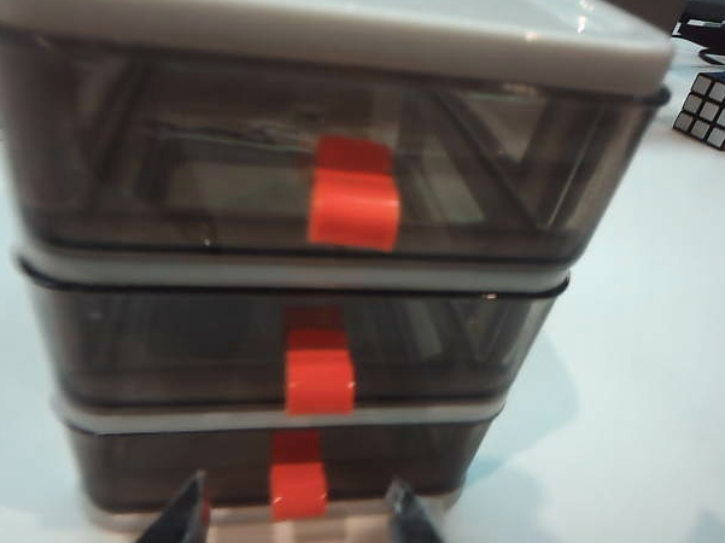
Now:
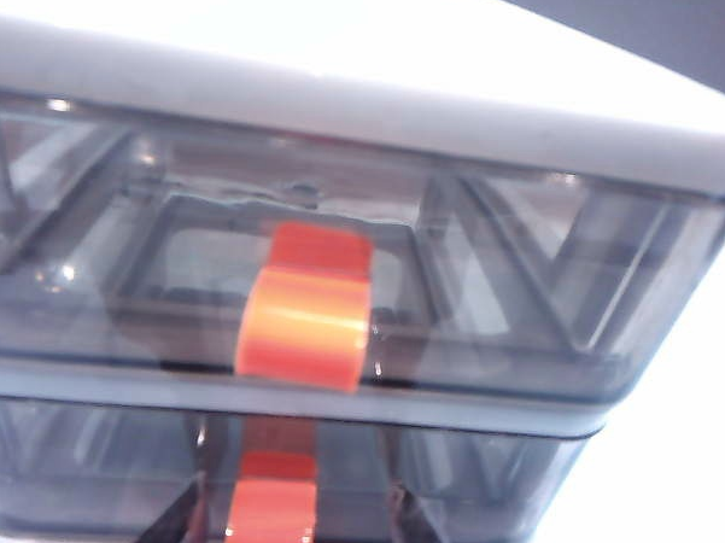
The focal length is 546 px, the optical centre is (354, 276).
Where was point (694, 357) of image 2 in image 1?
[643, 252]
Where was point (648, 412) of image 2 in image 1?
[602, 296]
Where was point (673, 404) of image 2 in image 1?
[624, 290]
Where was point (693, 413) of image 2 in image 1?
[640, 296]
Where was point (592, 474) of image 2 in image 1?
[555, 344]
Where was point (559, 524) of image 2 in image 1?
[527, 380]
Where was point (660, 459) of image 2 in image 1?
[611, 331]
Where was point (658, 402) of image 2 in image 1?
[610, 288]
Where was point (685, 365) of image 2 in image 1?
[636, 258]
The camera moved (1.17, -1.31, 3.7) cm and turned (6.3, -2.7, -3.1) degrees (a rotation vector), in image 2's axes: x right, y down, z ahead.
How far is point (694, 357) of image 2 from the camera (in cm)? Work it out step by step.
Match in image 1: (643, 252)
Lens distortion: small
Corrected for the turn = (643, 252) rotated by (-6.3, 2.7, 3.1) degrees = (677, 329)
Parallax in y = 329 - 357 = -28 px
Pixels from centre = 329 - 276 = 53 px
Depth = (focal length × move down - pixels from centre × move ahead) / parallax = (546 × (-1.31) - 53 × 3.7) / (-28) = (-715.26 - 196.1) / (-28) = -911.36 / (-28) = 32.5 cm
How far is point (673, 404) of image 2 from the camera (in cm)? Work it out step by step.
Match in image 1: (624, 290)
Lens distortion: small
Corrected for the turn = (624, 290) rotated by (-6.3, 2.7, 3.1) degrees = (657, 367)
Parallax in y = 367 - 404 = -37 px
Pixels from centre = 367 - 276 = 91 px
Depth = (focal length × move down - pixels from centre × move ahead) / parallax = (546 × (-1.31) - 91 × 3.7) / (-37) = (-715.26 - 336.7) / (-37) = -1051.96 / (-37) = 28.4 cm
